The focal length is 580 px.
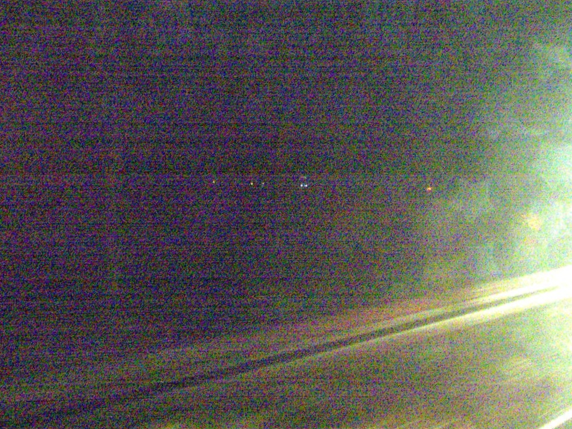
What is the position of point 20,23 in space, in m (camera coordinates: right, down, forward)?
(-2.36, -1.63, 5.03)

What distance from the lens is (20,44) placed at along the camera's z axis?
16.1 feet

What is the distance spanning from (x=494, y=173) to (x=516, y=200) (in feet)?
9.16

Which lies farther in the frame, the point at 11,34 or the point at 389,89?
the point at 389,89

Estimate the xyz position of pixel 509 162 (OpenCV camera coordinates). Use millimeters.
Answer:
(5202, -1182, 13370)

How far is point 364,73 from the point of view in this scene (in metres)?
33.4

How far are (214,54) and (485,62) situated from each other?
62.5ft

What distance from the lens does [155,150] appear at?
67649mm

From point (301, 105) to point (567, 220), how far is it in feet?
111

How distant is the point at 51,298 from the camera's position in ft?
85.7

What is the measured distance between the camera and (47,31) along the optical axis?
578cm

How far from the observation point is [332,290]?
30.5 m

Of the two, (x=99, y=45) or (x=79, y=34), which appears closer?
(x=79, y=34)

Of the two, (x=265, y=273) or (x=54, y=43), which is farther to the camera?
(x=265, y=273)

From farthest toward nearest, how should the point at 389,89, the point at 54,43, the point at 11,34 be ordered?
the point at 389,89 → the point at 54,43 → the point at 11,34

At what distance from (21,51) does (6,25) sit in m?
0.53

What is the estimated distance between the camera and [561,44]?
27.0 meters

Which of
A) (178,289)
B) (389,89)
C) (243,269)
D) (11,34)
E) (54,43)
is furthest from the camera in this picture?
(389,89)

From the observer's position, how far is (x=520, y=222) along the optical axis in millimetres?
14974

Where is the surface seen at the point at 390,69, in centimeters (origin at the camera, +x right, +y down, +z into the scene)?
(578, -772, 3143)

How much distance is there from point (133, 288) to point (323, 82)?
16.2 m

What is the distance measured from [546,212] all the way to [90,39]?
40.8 ft

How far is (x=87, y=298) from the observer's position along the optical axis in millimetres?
26849
